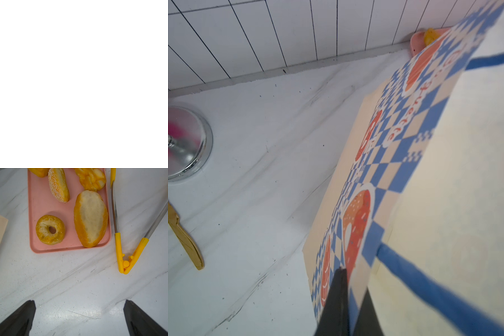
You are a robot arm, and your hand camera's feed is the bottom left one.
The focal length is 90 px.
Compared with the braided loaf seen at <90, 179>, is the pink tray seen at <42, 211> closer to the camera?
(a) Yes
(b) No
b
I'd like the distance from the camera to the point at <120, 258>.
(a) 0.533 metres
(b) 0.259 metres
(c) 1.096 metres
b
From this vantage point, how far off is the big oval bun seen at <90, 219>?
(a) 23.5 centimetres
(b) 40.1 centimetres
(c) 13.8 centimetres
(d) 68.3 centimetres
a
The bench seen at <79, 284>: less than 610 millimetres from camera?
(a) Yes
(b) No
a
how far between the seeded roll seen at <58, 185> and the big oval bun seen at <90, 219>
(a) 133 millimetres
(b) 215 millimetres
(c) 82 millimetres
a
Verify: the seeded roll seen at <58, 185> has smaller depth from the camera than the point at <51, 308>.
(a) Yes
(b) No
a
